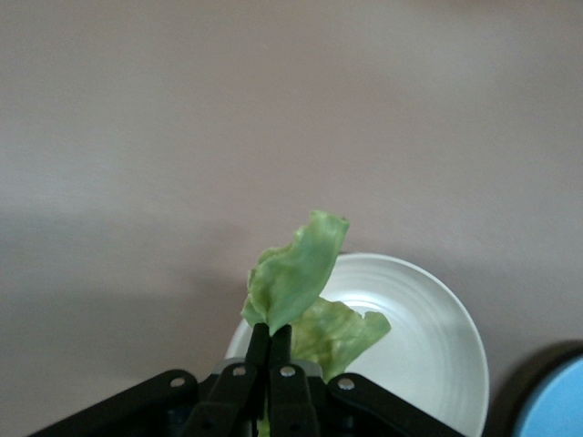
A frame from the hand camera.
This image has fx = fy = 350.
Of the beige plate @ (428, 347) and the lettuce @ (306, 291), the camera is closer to the lettuce.
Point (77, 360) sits 25.3 cm from the camera.
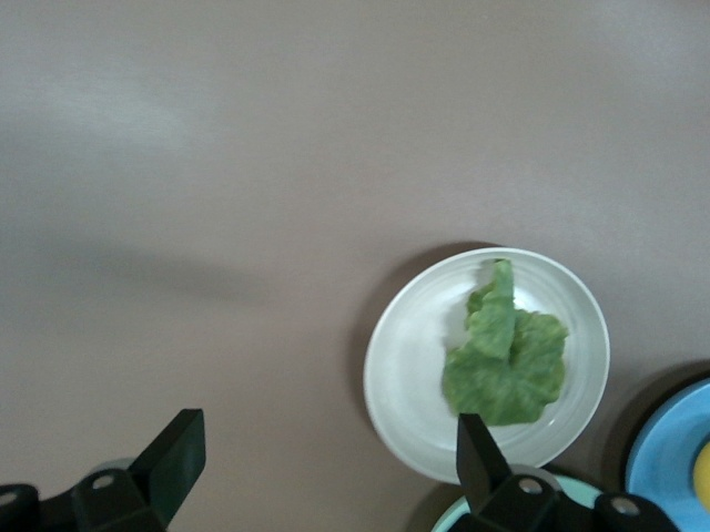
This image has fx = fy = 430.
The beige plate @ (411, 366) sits 35.1 cm from the camera.
